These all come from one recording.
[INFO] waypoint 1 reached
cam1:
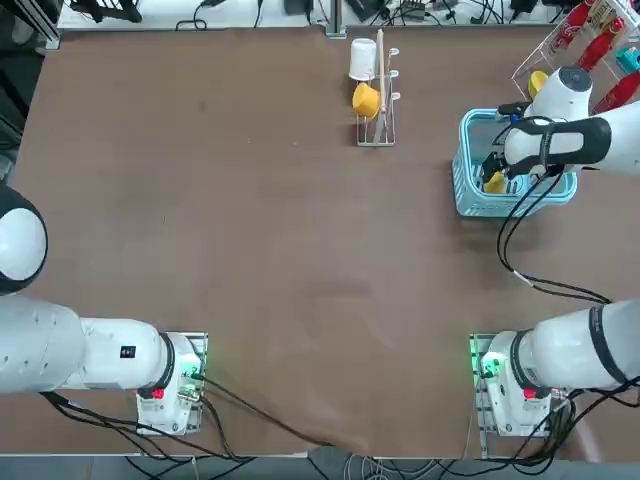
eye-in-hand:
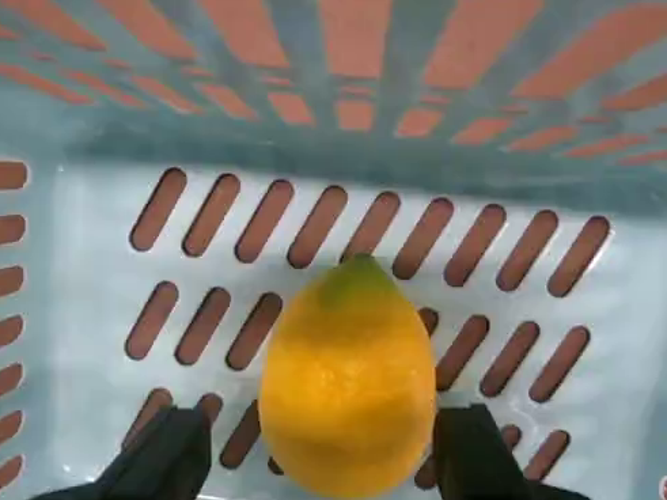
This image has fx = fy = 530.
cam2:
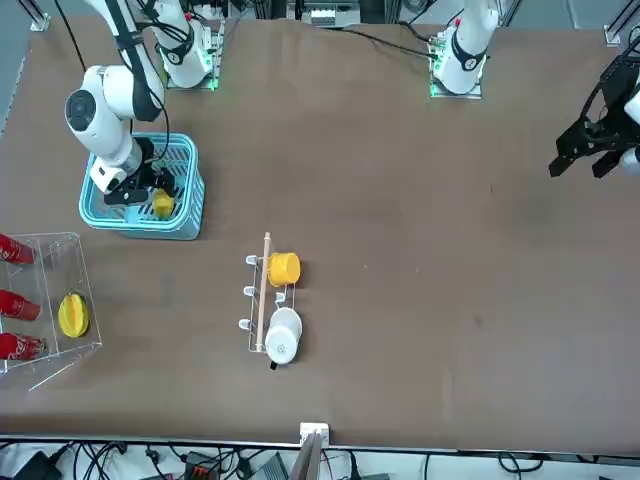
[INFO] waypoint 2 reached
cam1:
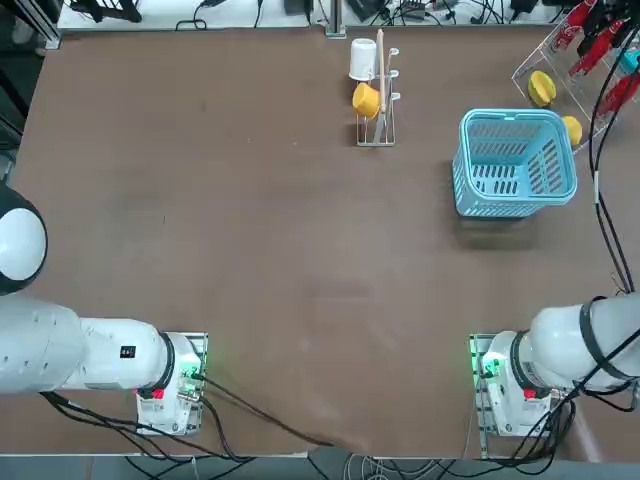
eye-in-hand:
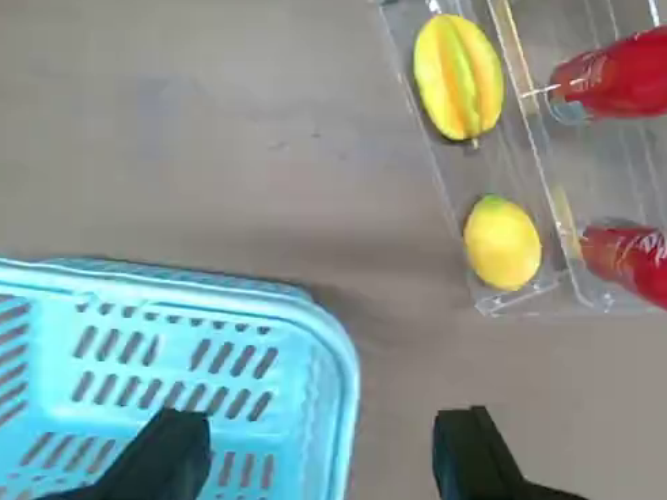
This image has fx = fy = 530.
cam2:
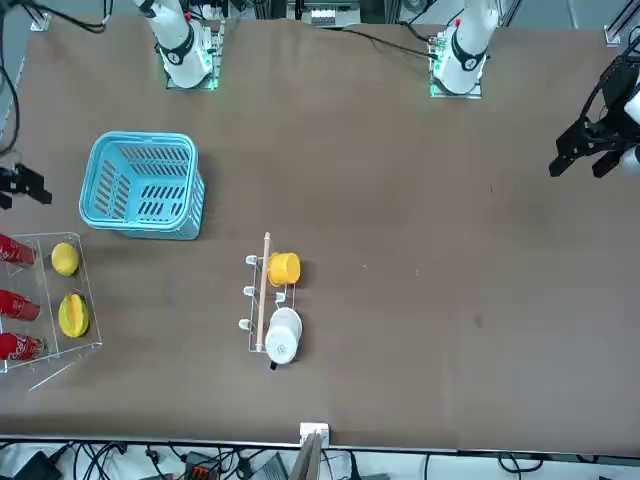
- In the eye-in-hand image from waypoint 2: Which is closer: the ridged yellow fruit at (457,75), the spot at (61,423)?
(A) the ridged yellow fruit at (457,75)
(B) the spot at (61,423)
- (A) the ridged yellow fruit at (457,75)
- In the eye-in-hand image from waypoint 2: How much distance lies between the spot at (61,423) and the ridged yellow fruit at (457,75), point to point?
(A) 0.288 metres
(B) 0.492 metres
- (B) 0.492 metres
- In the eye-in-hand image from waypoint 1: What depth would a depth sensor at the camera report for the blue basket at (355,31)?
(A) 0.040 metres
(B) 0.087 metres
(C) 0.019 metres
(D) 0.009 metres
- (B) 0.087 metres
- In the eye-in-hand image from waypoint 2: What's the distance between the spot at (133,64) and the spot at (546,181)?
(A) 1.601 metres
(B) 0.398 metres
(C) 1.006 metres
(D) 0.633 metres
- (B) 0.398 metres
